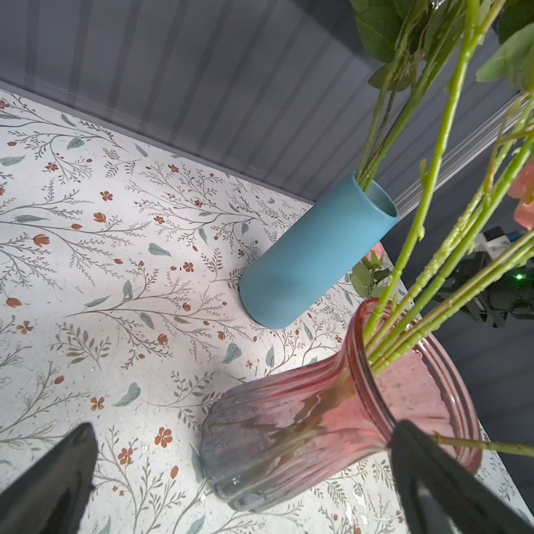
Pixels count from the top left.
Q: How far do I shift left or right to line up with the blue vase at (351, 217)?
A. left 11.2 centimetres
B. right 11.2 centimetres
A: B
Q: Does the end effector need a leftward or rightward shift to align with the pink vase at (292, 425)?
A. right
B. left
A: A
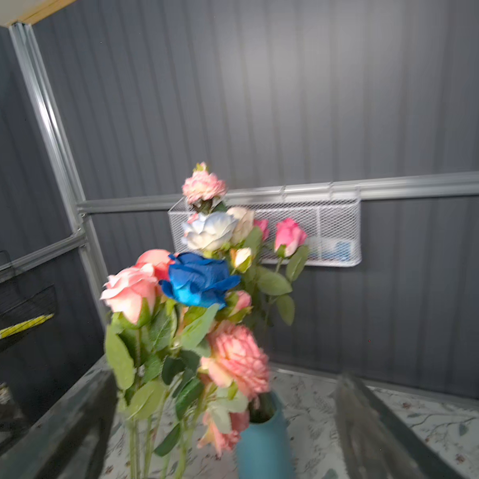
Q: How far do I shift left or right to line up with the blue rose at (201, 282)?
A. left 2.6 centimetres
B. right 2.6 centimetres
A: A
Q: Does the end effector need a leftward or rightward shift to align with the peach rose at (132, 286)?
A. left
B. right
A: A
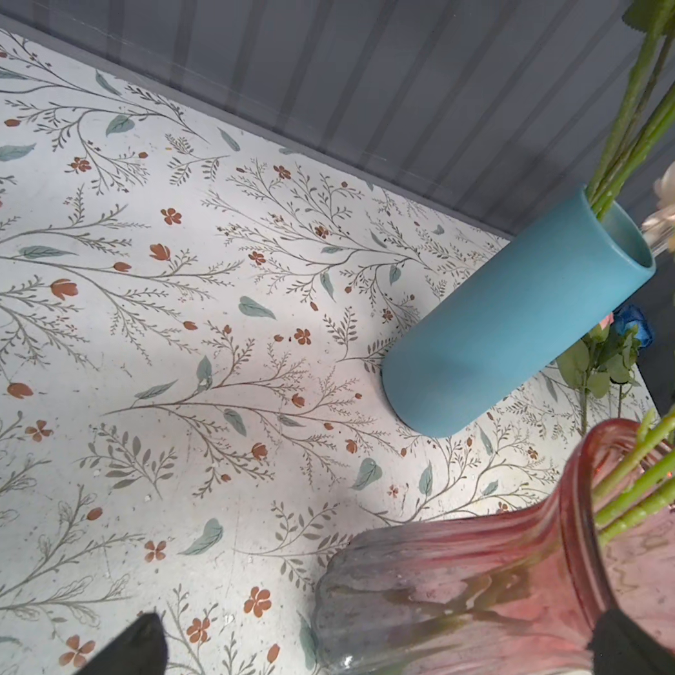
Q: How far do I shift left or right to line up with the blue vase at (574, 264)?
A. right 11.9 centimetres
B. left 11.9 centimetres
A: A
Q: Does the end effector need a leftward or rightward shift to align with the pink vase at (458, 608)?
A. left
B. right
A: B
